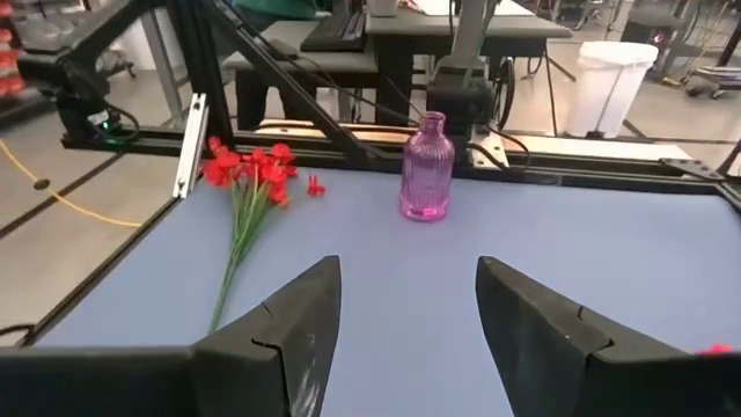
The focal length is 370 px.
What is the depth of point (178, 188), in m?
0.51
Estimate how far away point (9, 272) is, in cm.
157.3
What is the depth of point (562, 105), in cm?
326.4
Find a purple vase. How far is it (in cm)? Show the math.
Pixel: (428, 150)
Endpoints: (422, 220), (433, 111)
Apparent span = sqrt((433 - 422)^2 + (220 - 111)^2) = 110 px
True span: about 13.2 cm
Depth = focal length * true span / apparent span = 370 * 13.2 / 110 = 44.4 cm
